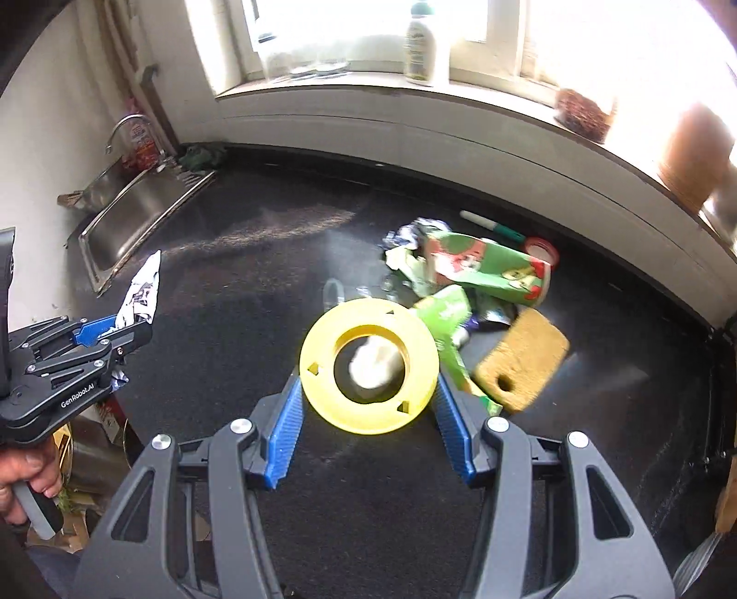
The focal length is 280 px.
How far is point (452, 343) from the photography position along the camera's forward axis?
20.5 centimetres

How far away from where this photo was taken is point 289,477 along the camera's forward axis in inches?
8.77

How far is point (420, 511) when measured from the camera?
7.82 inches

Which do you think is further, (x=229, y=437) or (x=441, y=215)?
(x=441, y=215)

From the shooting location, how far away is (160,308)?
34.2 centimetres

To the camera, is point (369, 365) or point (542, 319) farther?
point (542, 319)

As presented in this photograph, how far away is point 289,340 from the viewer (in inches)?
11.89

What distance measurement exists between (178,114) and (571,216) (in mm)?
961

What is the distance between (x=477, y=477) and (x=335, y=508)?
0.690 feet

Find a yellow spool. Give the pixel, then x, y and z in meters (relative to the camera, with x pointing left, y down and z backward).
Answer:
[366,365], at (0.003, 0.053, -0.232)

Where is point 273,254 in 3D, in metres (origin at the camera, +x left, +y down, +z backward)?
(0.134, -0.066, -0.374)

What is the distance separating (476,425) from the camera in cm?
7.6

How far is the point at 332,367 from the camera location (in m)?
0.115

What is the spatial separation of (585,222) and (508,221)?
116 millimetres

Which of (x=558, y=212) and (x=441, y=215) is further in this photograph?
(x=441, y=215)

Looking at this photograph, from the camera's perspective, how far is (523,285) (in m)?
0.258

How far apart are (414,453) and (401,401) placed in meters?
0.161

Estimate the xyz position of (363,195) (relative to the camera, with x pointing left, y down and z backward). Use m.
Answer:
(0.011, -0.171, -0.430)
